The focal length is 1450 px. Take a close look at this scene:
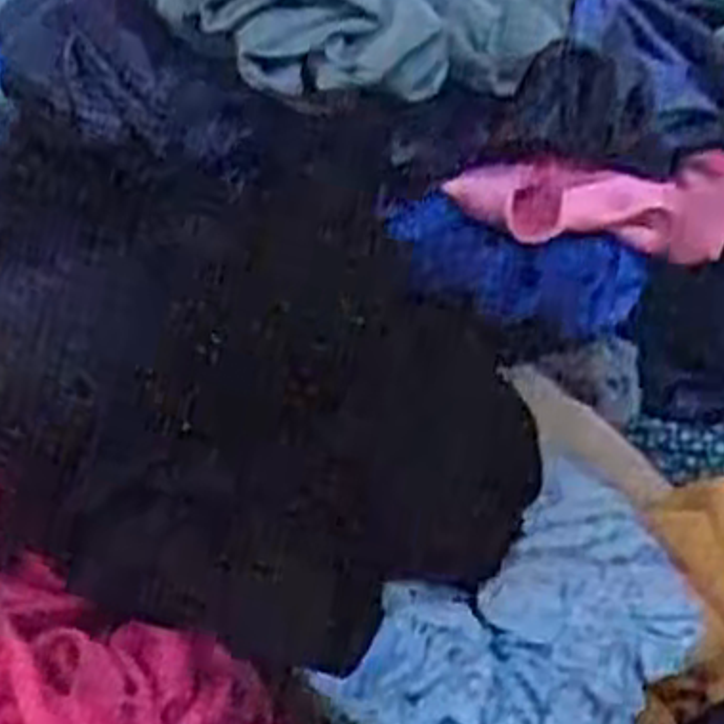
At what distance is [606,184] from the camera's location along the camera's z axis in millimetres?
419

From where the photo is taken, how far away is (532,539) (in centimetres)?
37.6

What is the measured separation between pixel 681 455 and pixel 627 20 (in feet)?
0.508

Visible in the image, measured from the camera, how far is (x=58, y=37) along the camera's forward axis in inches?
14.27

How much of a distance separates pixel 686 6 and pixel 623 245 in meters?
0.074

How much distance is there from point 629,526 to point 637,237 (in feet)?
0.316

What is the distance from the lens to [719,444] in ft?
1.637

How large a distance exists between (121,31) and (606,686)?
19.5cm

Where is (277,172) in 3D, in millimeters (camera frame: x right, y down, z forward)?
(-22, -48, 374)

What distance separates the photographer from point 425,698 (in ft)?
1.129

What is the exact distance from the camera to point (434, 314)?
1.396 ft

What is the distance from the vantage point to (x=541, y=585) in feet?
1.188

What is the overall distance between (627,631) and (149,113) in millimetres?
172

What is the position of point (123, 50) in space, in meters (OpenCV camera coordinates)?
(-0.058, -0.076, 0.355)

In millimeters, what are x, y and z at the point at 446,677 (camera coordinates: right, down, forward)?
(20, 75, 346)

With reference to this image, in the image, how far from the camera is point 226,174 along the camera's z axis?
0.376 meters

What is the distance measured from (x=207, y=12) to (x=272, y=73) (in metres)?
0.020

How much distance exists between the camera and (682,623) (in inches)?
14.11
